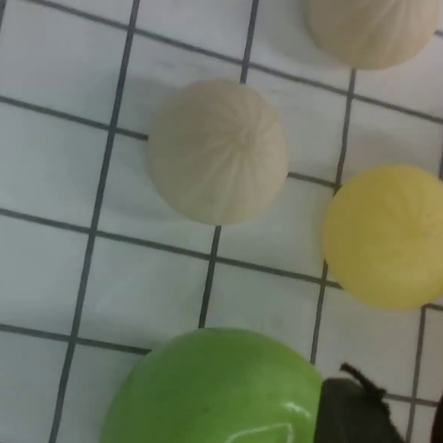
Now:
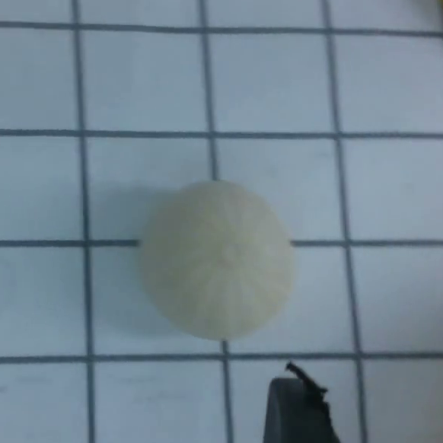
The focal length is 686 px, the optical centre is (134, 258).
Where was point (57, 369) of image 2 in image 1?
[223, 62]
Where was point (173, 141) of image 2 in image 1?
out of view
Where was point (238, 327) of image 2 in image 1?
[395, 48]
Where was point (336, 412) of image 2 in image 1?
[425, 163]
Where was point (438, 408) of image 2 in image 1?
out of view
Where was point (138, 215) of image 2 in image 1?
out of view
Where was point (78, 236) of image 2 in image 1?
out of view
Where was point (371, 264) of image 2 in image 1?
out of view
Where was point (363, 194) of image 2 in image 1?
out of view
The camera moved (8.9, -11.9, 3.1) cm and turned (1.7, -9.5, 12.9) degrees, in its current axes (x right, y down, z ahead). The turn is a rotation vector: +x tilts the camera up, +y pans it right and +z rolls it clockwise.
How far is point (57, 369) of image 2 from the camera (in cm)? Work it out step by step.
In image 1: (223, 62)
Lens distortion: small
With the camera's turn undone = (223, 62) rotated by (-1.7, 9.5, -12.9) degrees = (294, 50)
Shift in y = 50 - 369 = -319 px
Pixels from centre = 50 - 258 = -208 px
Depth = (focal length · move down - pixels from centre · move ahead) / shift = (686 · (-11.9) - (-208) · 3.1) / (-319) = (-8163.4 - (-644.8)) / (-319) = -7518.6 / (-319) = 23.6 cm
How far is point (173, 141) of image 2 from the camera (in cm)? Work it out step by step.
In image 1: out of view, so can't triangulate
Depth ≈ 25.3 cm
